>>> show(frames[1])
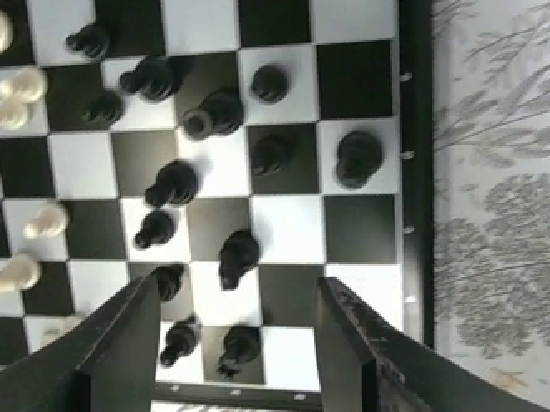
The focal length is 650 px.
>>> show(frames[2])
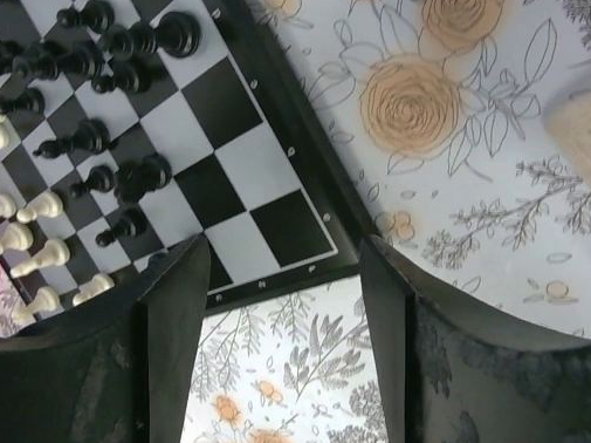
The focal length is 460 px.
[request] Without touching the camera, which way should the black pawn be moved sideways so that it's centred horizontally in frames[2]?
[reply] right
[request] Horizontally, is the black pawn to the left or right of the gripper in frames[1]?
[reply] right
